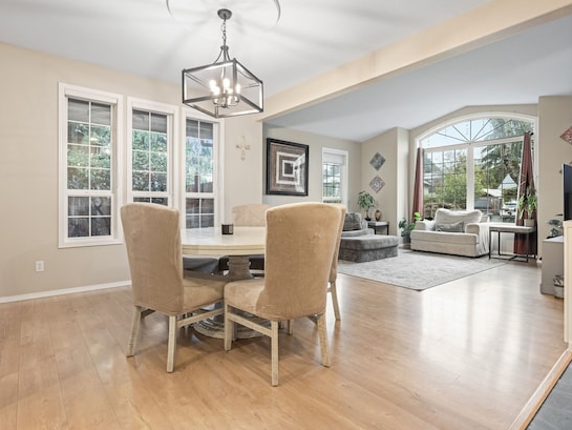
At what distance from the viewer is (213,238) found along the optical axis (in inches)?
90.8

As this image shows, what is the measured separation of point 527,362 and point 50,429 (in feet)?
8.47

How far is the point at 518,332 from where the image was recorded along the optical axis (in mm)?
2482

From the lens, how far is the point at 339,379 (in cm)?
178

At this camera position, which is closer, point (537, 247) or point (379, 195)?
point (537, 247)

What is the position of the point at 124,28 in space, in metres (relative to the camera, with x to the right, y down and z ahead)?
(-1.51, -1.73, 2.94)

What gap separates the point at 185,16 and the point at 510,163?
6.57 meters

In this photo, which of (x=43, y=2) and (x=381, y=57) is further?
(x=381, y=57)

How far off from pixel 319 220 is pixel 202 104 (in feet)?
11.1

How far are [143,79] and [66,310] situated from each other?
2783mm

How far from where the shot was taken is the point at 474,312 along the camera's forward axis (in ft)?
9.68

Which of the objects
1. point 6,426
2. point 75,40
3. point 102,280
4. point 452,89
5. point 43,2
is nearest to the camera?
point 6,426

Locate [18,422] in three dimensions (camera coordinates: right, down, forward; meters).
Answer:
(-1.19, 0.92, 1.38)

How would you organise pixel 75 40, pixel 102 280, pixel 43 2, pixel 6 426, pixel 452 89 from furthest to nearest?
pixel 452 89 → pixel 102 280 → pixel 75 40 → pixel 43 2 → pixel 6 426

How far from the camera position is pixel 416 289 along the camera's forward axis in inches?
146

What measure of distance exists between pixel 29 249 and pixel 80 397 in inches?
92.7

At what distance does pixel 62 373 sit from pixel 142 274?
2.24 ft

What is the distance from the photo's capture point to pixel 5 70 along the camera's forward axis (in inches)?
120

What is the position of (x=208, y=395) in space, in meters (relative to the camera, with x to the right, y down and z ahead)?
(-0.39, 0.91, 1.60)

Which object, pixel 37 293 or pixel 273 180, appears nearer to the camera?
pixel 37 293

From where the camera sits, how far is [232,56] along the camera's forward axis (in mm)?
3546

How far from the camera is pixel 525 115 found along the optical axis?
6.16m

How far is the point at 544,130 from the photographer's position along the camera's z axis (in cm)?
557
